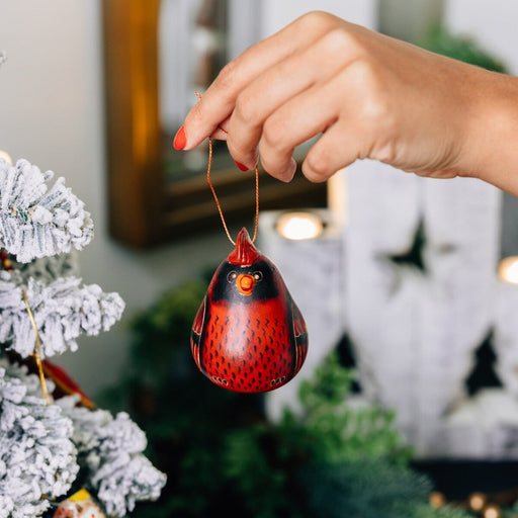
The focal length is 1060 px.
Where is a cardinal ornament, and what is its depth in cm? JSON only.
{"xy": [249, 324], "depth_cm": 49.3}
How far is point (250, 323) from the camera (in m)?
0.49
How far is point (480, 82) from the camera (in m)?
0.47
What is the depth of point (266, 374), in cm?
49.5
